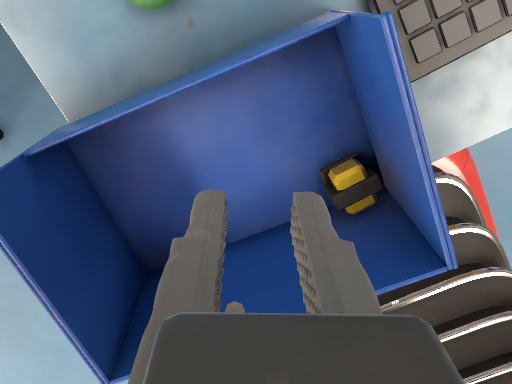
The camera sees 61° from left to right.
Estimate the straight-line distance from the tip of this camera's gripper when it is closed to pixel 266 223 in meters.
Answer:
0.162

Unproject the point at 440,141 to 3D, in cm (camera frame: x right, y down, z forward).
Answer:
(13.1, -3.6, 31.1)

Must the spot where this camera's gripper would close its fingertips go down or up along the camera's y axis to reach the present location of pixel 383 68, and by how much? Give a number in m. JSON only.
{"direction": "up", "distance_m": 0.063}

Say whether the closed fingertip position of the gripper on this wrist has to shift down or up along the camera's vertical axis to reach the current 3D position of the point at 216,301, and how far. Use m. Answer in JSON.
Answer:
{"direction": "down", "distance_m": 0.019}

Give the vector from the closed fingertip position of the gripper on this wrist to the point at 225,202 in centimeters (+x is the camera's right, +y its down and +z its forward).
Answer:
(-1.2, -0.3, -0.8)

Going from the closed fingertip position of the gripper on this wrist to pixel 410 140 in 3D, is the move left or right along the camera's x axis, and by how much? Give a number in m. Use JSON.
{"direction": "right", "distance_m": 0.069}

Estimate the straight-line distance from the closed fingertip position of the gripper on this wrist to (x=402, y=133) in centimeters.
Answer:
8.8

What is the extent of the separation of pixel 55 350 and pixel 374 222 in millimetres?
1246

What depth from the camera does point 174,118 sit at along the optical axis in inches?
11.65

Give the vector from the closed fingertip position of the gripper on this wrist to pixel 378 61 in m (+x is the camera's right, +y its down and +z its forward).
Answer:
(0.056, -0.068, 0.034)

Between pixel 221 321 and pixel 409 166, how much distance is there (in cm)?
19.3

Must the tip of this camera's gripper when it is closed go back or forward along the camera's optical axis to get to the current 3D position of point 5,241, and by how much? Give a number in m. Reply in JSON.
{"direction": "forward", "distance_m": 0.041}

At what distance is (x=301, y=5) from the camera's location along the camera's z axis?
273mm

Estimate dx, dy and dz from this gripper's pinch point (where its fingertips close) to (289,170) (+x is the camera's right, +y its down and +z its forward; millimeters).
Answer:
(23, -23, 145)

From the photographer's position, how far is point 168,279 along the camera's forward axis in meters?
0.109

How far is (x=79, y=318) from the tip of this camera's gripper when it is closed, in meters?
0.138

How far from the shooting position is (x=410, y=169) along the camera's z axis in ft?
0.727

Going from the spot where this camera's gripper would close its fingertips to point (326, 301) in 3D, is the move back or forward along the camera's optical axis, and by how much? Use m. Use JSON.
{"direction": "back", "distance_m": 0.064}

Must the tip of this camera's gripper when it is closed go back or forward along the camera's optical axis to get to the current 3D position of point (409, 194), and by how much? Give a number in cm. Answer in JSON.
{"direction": "forward", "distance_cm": 7.9}

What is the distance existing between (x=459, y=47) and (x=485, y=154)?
0.890m
